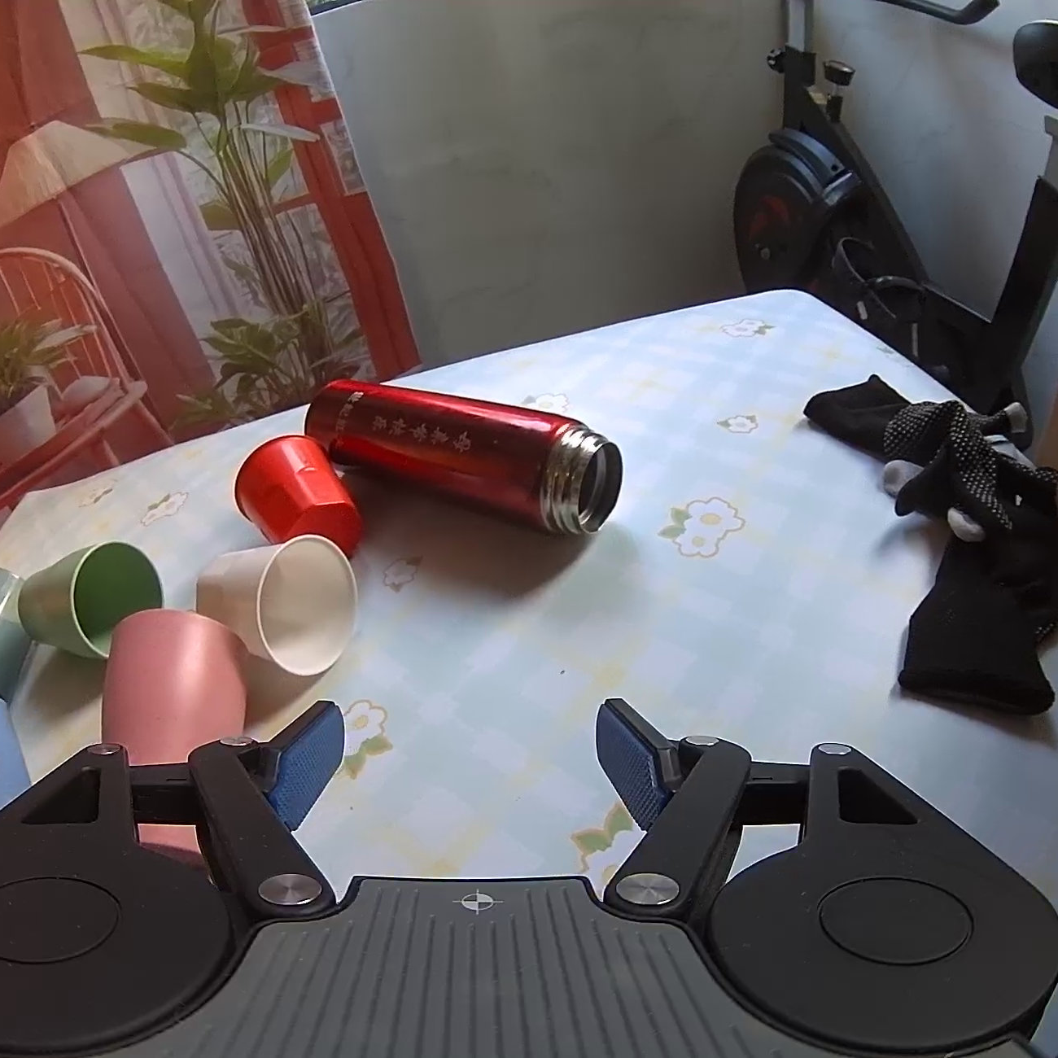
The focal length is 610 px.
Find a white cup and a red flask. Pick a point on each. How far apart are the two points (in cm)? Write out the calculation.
White cup: pixel (287, 601), depth: about 27.7 cm
Red flask: pixel (536, 468), depth: about 28.0 cm
Gap in the image plane: about 13.2 cm
Depth gap = 28.0 - 27.7 = 0.3 cm
Distance = sqrt(gap in the image plane^2 + depth gap^2) = sqrt(13.2^2 + 0.3^2) = 13.2 cm
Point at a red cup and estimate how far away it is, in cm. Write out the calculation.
Position in the image: (292, 494)
Opposite edges: (259, 529), (340, 480)
Span in the image = sqrt((340 - 259)^2 + (529 - 480)^2) = 95 px
True span: about 5.4 cm
Distance from the camera = focal length * true span / span in the image = 610 * 5.4 / 95 = 34.7 cm
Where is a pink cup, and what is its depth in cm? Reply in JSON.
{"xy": [174, 674], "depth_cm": 23.2}
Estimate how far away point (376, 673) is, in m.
0.286
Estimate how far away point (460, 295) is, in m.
1.323
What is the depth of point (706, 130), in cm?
103.4
